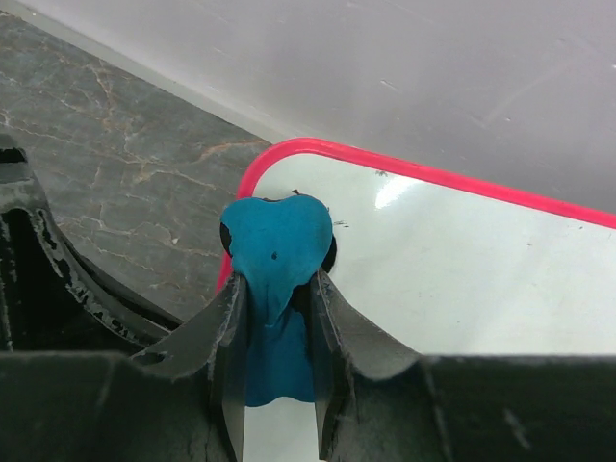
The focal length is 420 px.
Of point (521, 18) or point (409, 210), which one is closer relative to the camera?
point (409, 210)

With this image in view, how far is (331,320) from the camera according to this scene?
99mm

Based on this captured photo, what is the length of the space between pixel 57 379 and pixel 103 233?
349 millimetres

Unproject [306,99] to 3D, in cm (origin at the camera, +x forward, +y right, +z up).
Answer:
(42.7, -0.2, 13.4)

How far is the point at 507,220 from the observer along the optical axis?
17.8cm

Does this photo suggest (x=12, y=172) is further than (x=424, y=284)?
No

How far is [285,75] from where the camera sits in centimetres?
41.5

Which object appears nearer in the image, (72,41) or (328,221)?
(328,221)

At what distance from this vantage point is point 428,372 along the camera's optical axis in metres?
0.039

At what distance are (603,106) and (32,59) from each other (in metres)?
0.529

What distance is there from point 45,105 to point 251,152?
0.677ft

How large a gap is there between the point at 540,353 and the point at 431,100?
0.255m

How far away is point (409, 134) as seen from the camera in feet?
1.358

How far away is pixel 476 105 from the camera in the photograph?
367 millimetres

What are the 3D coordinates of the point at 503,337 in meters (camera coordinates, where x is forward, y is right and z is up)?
(0.186, 0.086, -0.047)

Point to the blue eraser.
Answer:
(276, 241)

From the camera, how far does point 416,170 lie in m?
0.169

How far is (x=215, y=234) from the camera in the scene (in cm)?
37.3
